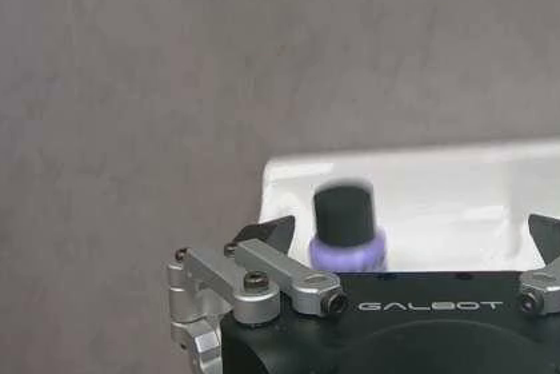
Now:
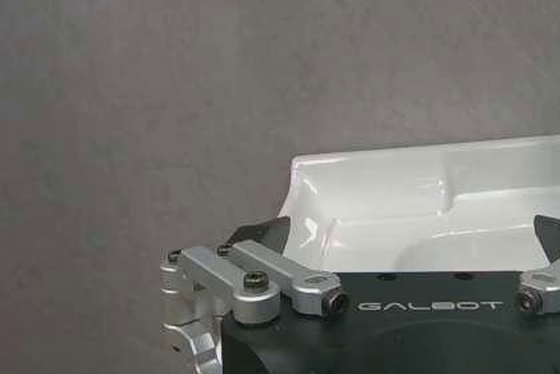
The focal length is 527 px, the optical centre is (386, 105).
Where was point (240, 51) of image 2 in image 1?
out of view
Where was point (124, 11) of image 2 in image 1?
out of view
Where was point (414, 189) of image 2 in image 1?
[460, 216]
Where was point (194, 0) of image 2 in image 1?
out of view
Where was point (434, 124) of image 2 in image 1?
[489, 112]
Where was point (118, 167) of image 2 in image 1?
out of view
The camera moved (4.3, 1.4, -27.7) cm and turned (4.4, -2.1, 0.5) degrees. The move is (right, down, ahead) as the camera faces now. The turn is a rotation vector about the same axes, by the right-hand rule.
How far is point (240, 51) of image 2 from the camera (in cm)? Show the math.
Same point in image 1: out of view, so can't triangulate
Estimated depth ≈ 71.6 cm
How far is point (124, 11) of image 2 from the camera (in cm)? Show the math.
Same point in image 1: out of view, so can't triangulate
Estimated depth ≈ 70.5 cm
